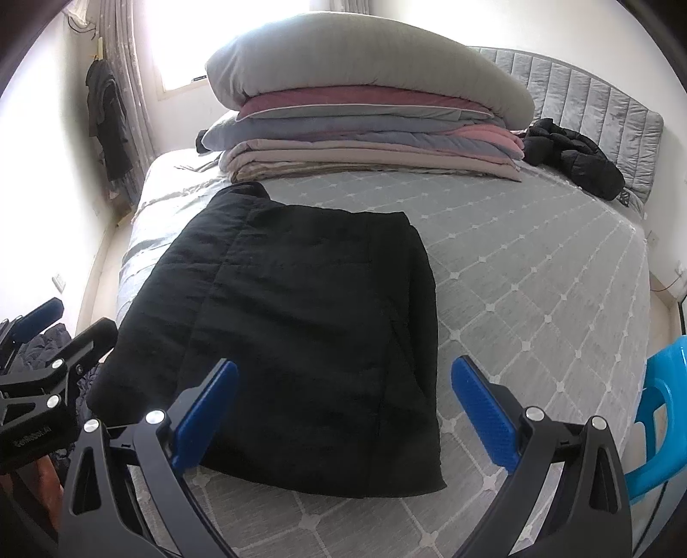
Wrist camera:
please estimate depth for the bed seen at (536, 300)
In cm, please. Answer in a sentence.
The distance from the camera to the bed seen at (536, 300) comes out to 29.8 centimetres.
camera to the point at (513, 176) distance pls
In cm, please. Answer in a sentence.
The point at (513, 176) has a depth from the camera of 60.2 centimetres.
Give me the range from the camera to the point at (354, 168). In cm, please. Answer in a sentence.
In camera coordinates, the point at (354, 168) has a depth of 62.9 centimetres.
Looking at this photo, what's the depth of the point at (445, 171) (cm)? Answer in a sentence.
The distance between the lens and the point at (445, 171) is 62.1 centimetres.
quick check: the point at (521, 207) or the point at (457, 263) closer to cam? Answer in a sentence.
When the point at (521, 207) and the point at (457, 263) are compared by distance to the camera, the closer is the point at (457, 263).
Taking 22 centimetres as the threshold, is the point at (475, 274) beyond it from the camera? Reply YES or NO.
YES
